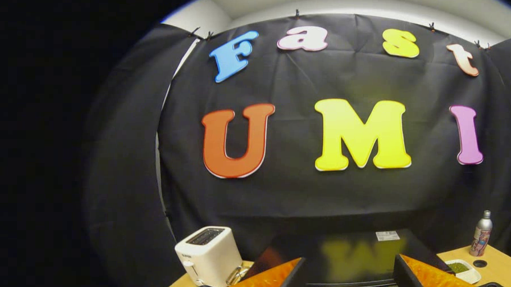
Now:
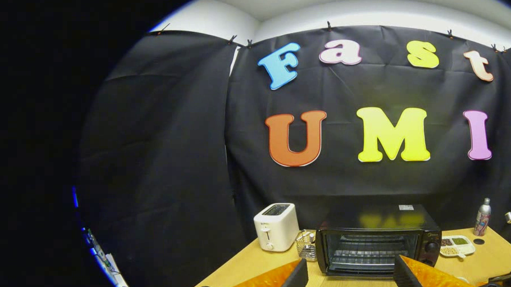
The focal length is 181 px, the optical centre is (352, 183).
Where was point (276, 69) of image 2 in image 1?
[226, 59]
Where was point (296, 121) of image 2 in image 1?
[236, 119]
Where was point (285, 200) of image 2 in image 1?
[221, 223]
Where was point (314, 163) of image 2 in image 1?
[257, 173]
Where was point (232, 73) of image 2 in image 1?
[182, 66]
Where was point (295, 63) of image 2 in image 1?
[248, 51]
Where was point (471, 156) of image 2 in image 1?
[461, 159]
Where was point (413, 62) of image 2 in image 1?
[389, 50]
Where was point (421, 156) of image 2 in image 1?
[399, 161]
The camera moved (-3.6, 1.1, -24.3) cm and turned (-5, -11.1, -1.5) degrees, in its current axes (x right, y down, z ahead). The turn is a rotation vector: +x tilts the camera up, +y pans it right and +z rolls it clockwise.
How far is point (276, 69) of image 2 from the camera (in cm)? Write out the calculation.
Same point in image 1: (226, 59)
Lens distortion: too large to triangulate
Depth ≈ 79.2 cm
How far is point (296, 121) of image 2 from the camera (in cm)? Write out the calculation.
Same point in image 1: (236, 119)
Lens distortion: too large to triangulate
Depth ≈ 85.8 cm
